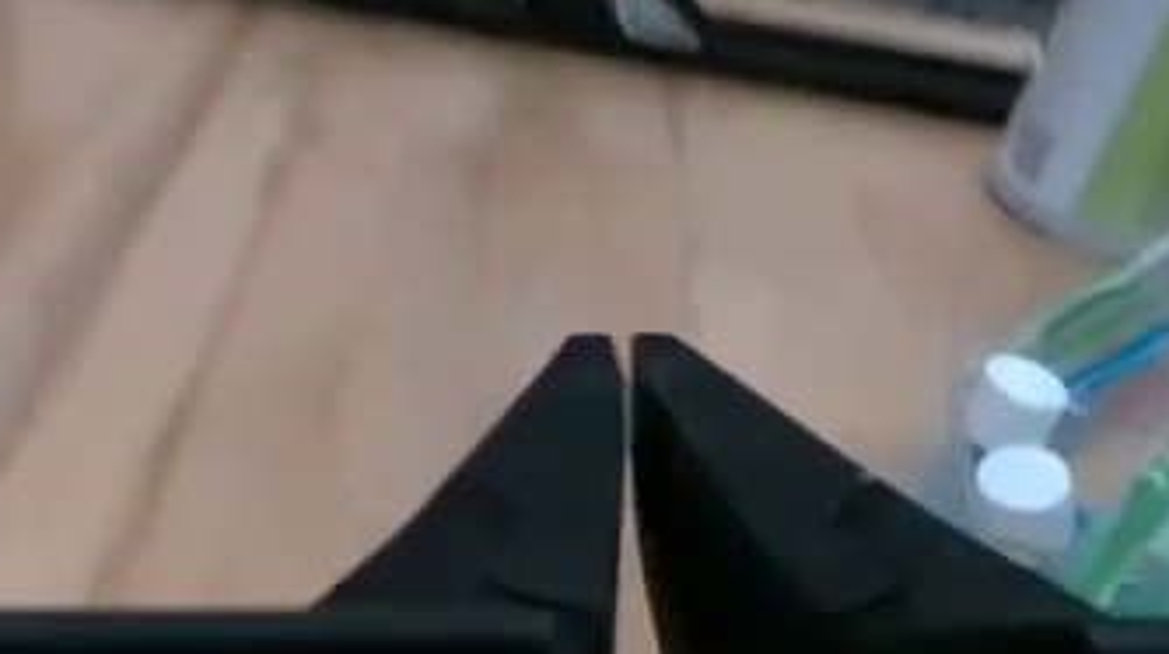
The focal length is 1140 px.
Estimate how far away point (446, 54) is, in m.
0.66
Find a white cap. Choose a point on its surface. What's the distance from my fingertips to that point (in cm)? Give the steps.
Where the fingertips would meet: at (617, 377), depth: about 10.9 cm
White cap: at (1020, 480), depth: about 29.1 cm
Forward = object depth - fingertip depth = 29.1 - 10.9 = 18.2 cm
Right of the fingertips: about 12.2 cm
Down from the fingertips: about 5.8 cm
Straight-line distance = sqrt(forward^2 + right^2 + down^2) = sqrt(18.2^2 + 12.2^2 + 5.8^2) = 22.7 cm
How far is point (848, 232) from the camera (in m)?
0.57
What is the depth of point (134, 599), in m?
0.32
